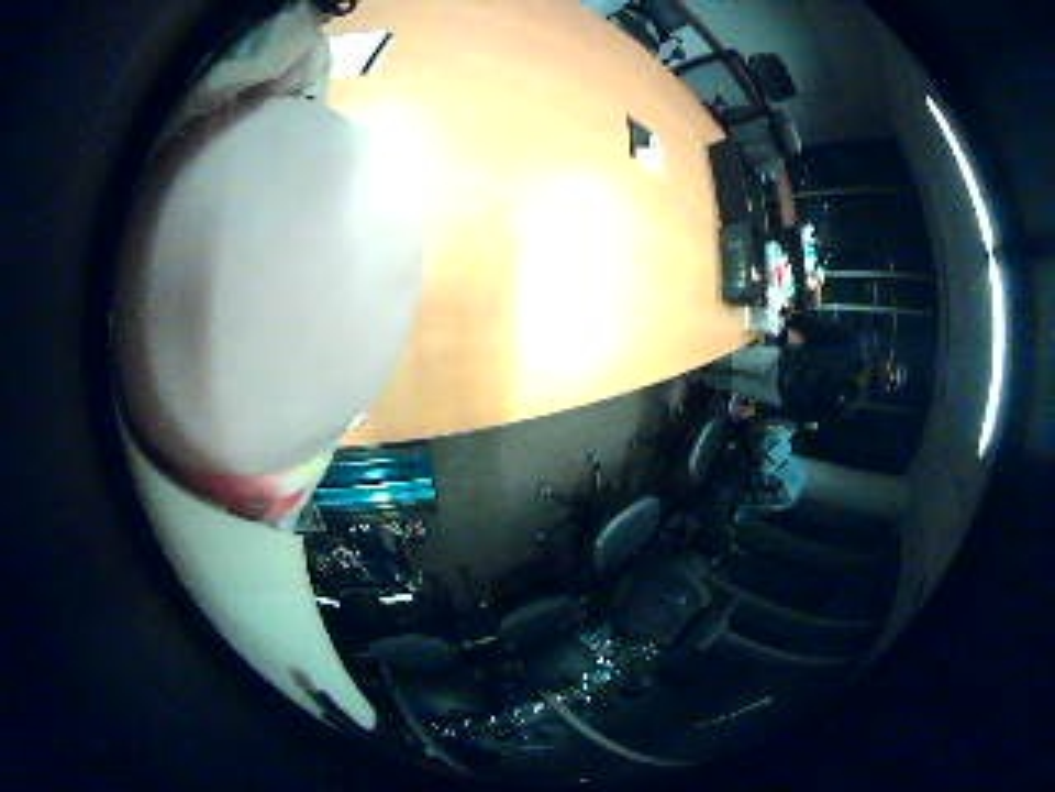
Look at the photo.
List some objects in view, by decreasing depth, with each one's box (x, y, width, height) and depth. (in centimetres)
- black office chair: [686, 416, 43, 69], 155.1 cm
- black office chair: [593, 495, 70, 86], 108.9 cm

